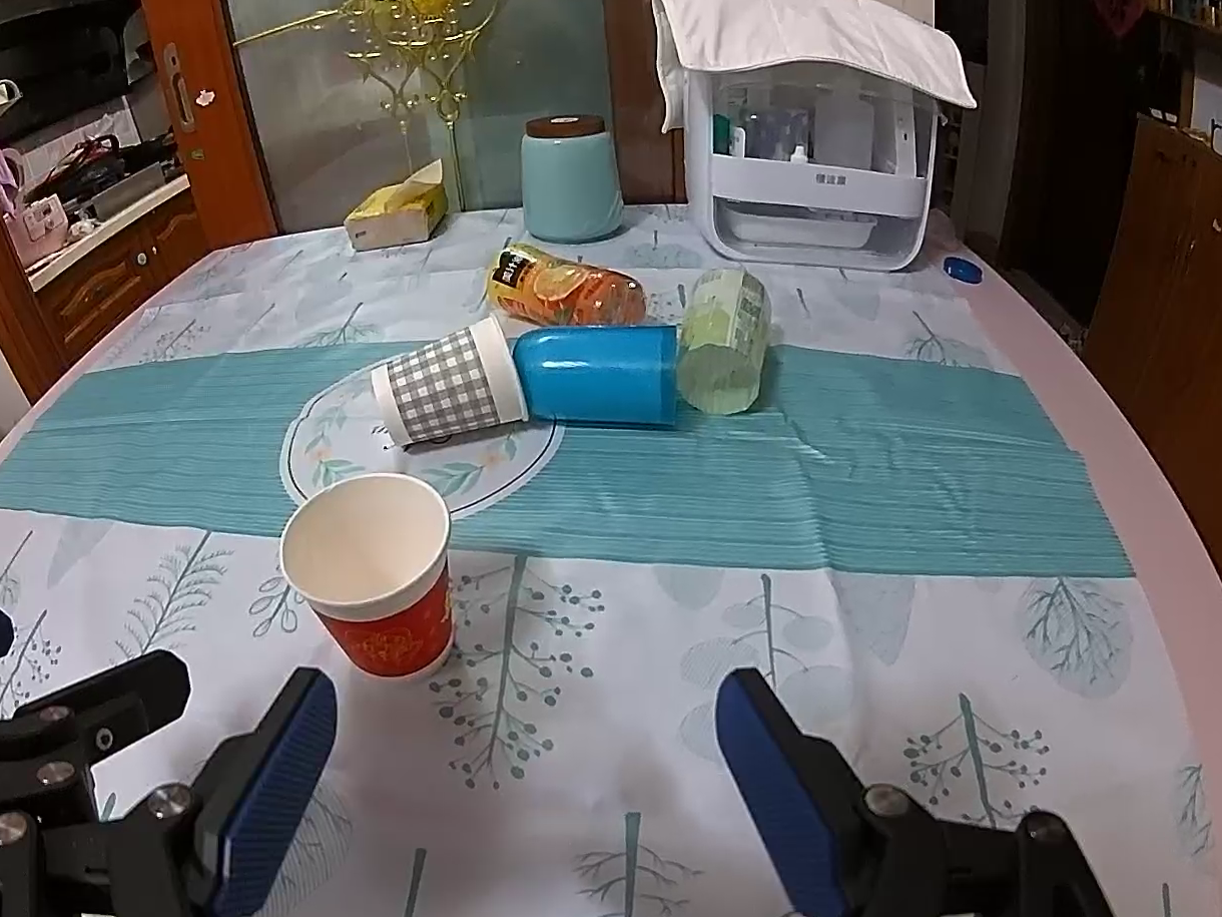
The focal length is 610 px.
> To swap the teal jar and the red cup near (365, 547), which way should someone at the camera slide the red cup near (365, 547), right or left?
right
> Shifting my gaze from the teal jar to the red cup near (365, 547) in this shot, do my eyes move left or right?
left
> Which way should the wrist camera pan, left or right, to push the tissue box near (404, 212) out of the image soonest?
right
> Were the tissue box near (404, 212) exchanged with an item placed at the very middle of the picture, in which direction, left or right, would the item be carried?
left
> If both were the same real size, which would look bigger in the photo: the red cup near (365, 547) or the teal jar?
the red cup
